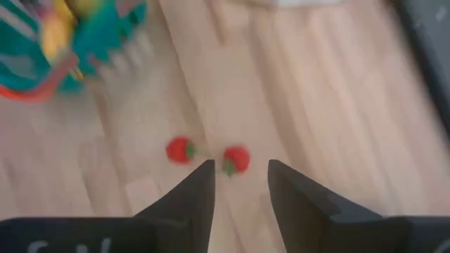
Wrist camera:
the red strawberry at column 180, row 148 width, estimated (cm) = 3.8
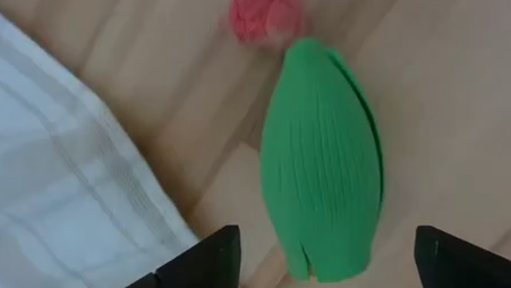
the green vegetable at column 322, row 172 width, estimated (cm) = 4.6
